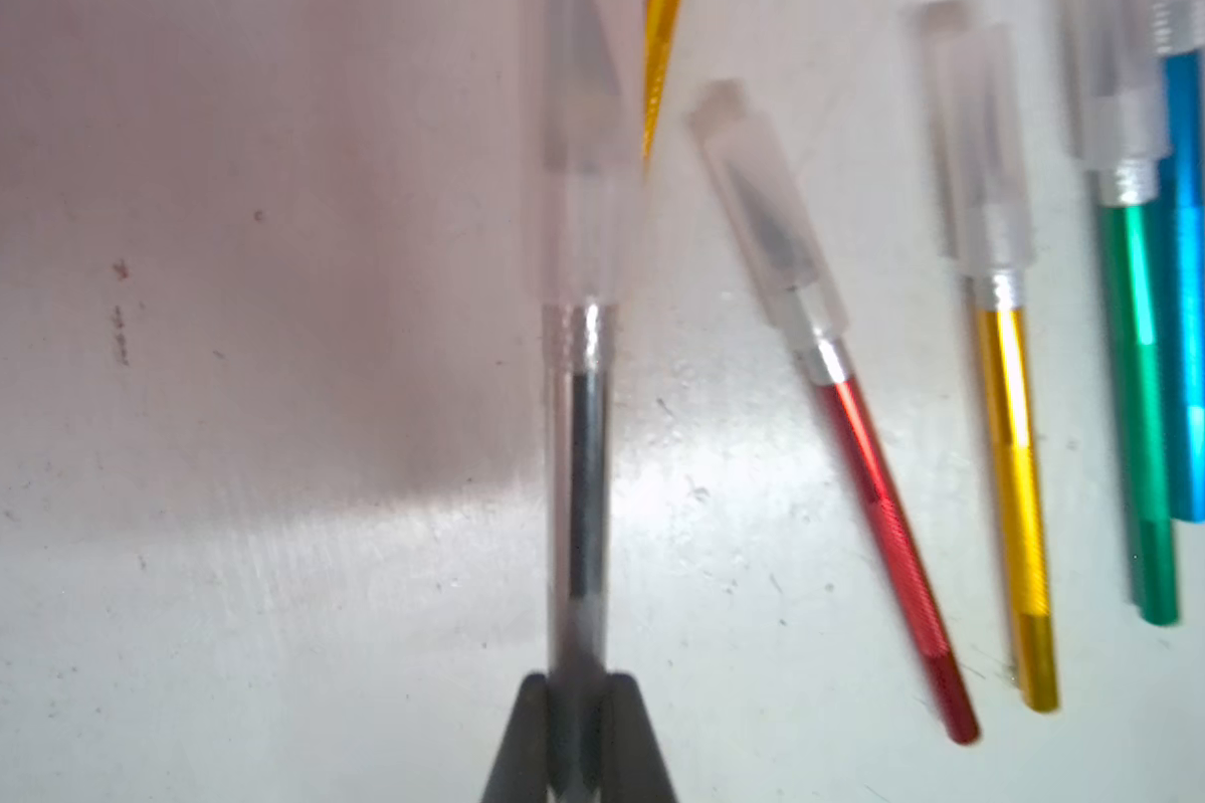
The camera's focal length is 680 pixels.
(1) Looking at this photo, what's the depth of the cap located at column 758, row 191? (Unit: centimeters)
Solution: 12.4 cm
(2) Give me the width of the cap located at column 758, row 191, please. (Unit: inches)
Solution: 0.5 in
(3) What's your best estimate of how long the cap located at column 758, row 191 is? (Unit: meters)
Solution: 0.049 m
